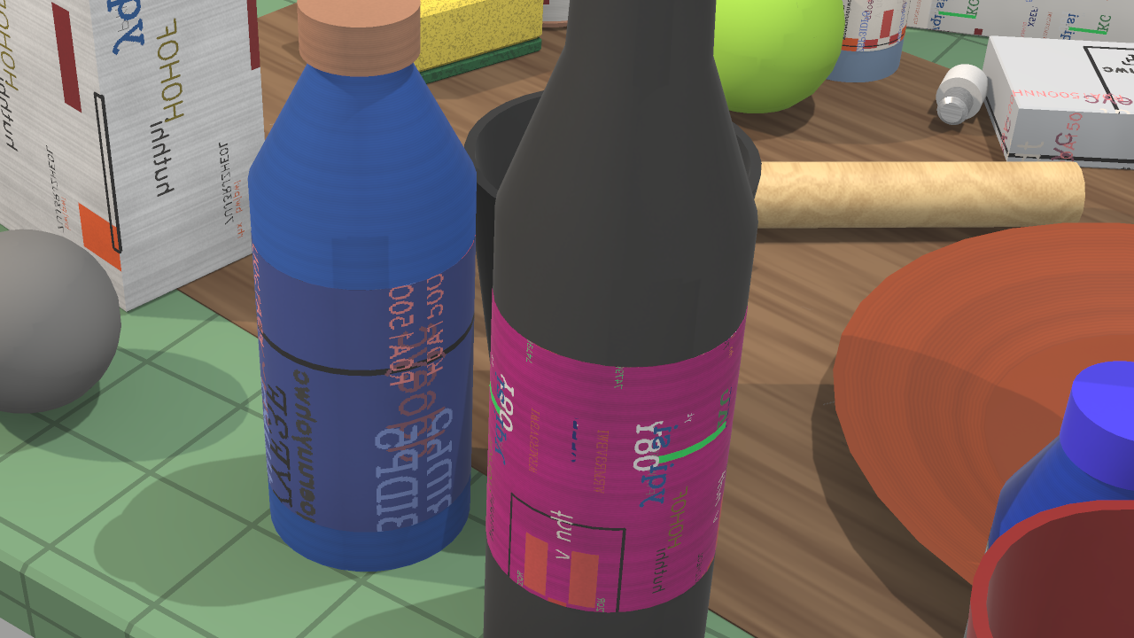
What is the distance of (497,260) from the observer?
0.392m

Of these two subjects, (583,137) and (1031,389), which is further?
(1031,389)

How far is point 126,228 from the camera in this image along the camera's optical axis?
0.570 m

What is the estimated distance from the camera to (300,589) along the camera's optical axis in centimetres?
48.3

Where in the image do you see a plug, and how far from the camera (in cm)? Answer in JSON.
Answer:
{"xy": [961, 94], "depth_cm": 71.5}

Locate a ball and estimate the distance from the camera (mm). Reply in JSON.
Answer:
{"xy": [52, 321], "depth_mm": 509}

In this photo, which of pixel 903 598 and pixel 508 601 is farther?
pixel 903 598

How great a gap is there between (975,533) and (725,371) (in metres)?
0.135

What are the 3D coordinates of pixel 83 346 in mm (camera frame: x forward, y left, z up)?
(517, 145, -8)

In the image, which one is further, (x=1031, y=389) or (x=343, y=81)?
(x=1031, y=389)

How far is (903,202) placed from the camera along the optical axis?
63.9cm

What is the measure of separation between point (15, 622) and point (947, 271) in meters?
0.327

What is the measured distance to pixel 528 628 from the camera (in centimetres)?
43.6

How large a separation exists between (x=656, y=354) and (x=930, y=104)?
0.398m

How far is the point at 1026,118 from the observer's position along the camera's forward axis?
0.689 meters

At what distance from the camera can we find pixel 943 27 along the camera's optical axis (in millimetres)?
800

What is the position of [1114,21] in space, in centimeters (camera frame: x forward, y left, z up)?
(78.3, -24.9, 13.5)

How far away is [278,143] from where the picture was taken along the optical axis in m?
0.433

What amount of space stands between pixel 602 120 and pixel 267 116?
0.370 m
